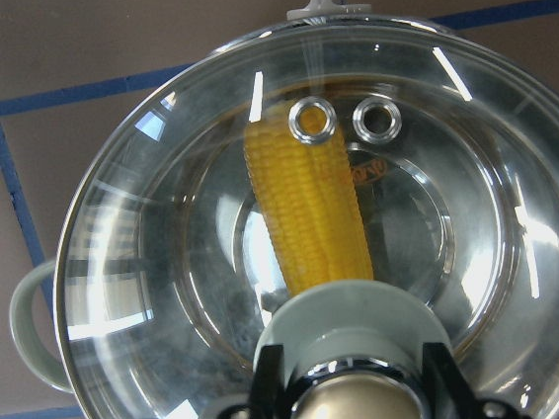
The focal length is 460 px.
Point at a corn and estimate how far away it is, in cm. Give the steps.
Pixel: (301, 182)
Edges: (260, 205), (352, 184)
Span in the image = sqrt((352 - 260)^2 + (205 - 184)^2) = 94 px
Real span ≈ 4.7 cm
Depth = focal length * real span / span in the image = 460 * 4.7 / 94 = 23.0 cm
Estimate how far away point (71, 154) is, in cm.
31.0
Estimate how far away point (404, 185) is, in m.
0.28
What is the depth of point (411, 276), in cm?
28.5
